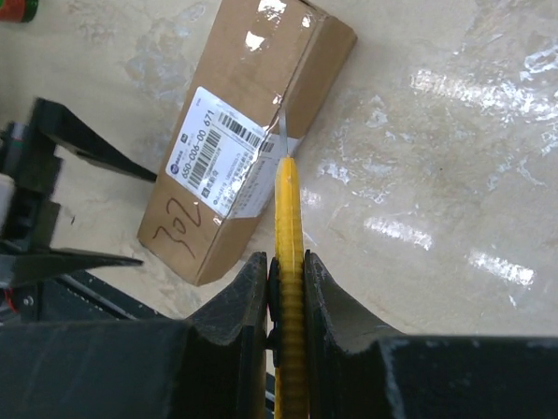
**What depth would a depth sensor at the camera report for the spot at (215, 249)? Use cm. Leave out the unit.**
29.6

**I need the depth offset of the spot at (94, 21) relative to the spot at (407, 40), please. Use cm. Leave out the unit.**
13.3

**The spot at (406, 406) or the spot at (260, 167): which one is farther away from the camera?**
spot at (260, 167)

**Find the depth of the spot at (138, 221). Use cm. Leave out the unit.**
42.7

